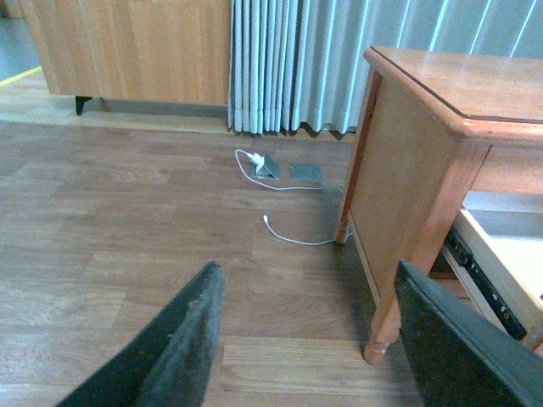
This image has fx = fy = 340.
* **farther from lens, the surface at x=331, y=306 or the surface at x=408, y=163:** The surface at x=331, y=306.
* **d_depth(the surface at x=218, y=261, the surface at x=404, y=147):** 37 cm.
* **the surface at x=93, y=58 depth from viewpoint:** 146 cm.
* **the surface at x=260, y=315 z-depth:** 76 cm.
* **camera range to the surface at x=388, y=153:** 60 cm.
